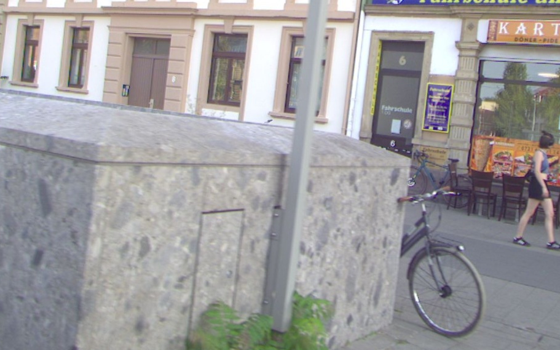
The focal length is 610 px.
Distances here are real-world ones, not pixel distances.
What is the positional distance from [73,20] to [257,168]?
18.7 m

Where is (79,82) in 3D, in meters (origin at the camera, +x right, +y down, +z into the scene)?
(-6.49, -2.91, 20.01)

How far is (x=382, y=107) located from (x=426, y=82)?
1266 millimetres

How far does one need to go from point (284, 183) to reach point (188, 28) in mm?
14456

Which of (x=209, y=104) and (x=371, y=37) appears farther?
(x=209, y=104)

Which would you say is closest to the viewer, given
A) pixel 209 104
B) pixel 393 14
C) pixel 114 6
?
pixel 393 14

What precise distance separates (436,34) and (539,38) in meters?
2.27

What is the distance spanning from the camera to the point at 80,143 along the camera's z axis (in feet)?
7.67

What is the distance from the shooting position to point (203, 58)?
55.1ft

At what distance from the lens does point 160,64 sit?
708 inches

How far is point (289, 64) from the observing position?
15373 millimetres

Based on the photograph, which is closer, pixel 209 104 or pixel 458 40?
pixel 458 40

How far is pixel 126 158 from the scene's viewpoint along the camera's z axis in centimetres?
236

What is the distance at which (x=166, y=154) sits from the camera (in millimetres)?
2506

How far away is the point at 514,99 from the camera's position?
17370 millimetres

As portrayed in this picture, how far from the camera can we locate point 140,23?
58.9ft

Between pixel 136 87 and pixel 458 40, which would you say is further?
pixel 136 87

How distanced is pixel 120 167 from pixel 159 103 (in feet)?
52.7

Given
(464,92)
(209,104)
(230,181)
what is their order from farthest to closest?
(209,104) → (464,92) → (230,181)

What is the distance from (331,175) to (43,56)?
762 inches

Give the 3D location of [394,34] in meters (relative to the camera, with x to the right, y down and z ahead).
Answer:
(2.62, -3.10, 13.59)

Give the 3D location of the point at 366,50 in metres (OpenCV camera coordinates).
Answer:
(2.03, -2.82, 13.99)

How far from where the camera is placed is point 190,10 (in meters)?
16.6
